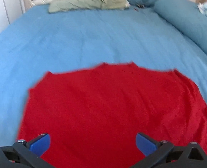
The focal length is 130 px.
Q1. Looking at this photo, what's the depth of the red knitted garment at pixel (x=112, y=108), in mm?
A1. about 262 mm

Q2. From this vantage point, how far off is the pale green pillow at pixel (x=87, y=2), in mm?
A2. about 896 mm

Q3. Please tell me the depth of the blue bed cover at pixel (x=76, y=39) as seen from the camera. In mm, please.
A3. about 500 mm

